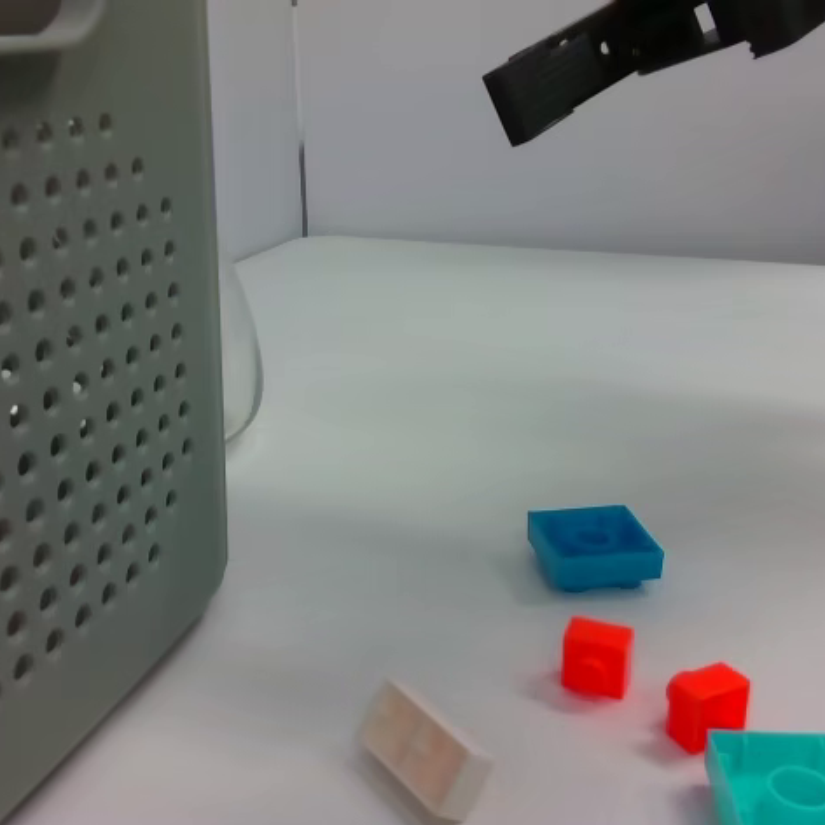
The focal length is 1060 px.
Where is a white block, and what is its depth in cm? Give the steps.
Pixel: (423, 752)
Edges: (371, 702), (476, 801)
Apparent size = sqrt((476 - 371)**2 + (801 - 702)**2) = 144 px
Actual size ~ 3.4 cm
Distance from the camera = focal length * actual size / apparent size = 1060 * 3.4 / 144 = 25.0 cm
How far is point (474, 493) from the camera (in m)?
0.382
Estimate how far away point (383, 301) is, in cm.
64.0
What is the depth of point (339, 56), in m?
0.783
